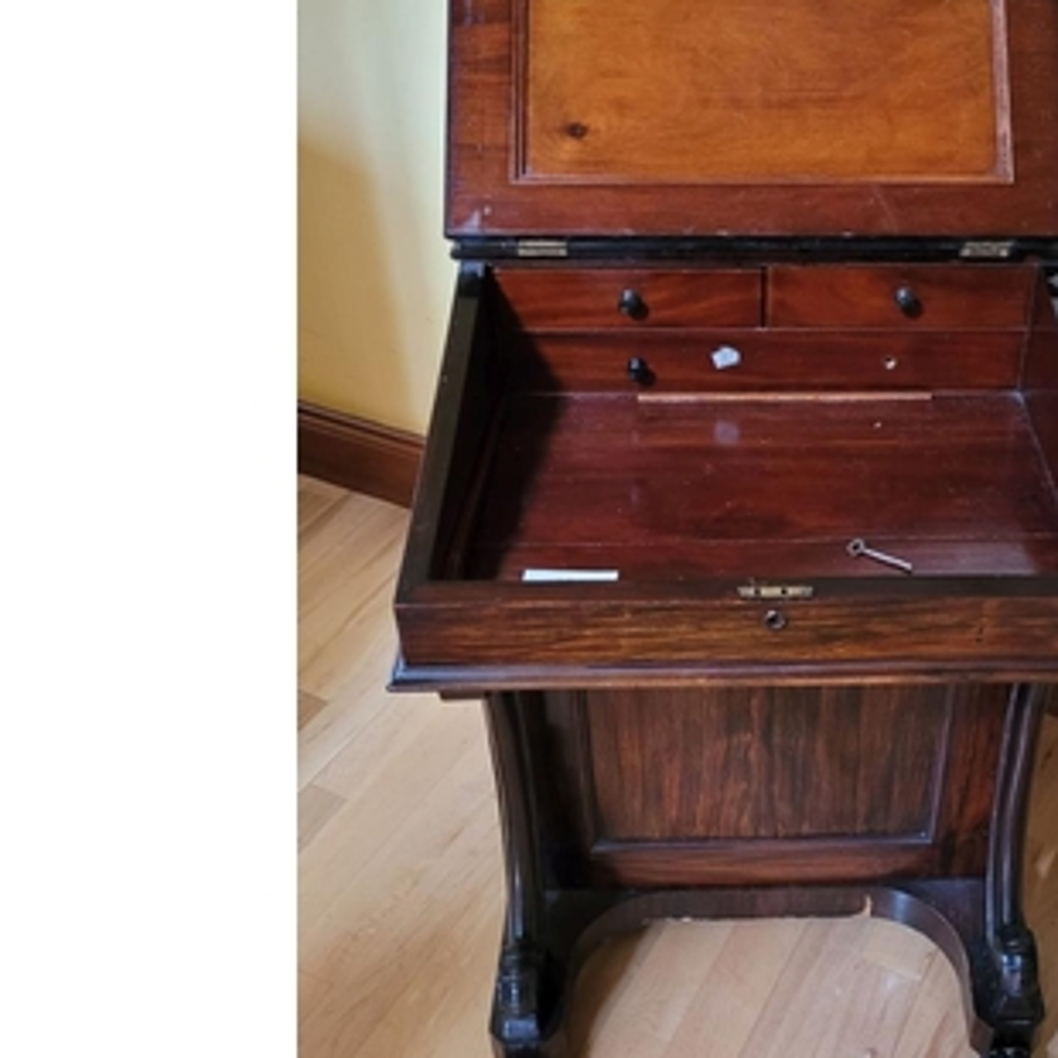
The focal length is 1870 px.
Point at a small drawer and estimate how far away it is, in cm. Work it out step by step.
Position in the image: (899, 295)
Edges: (769, 295), (1032, 295)
Size in pixels = 1032 - 769 = 263 px
Actual size ≈ 22.1 cm
Distance from the camera = focal length × actual size / size in pixels = 1870 × 22.1 / 263 = 157.1 cm
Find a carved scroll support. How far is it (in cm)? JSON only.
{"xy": [523, 950], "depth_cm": 172.8}
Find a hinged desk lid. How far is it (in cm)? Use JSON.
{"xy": [755, 42], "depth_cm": 155.5}
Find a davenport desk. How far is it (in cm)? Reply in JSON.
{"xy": [762, 401], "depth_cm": 161.7}
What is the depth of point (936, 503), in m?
1.52
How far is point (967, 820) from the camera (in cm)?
179.8
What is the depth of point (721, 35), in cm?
155.4
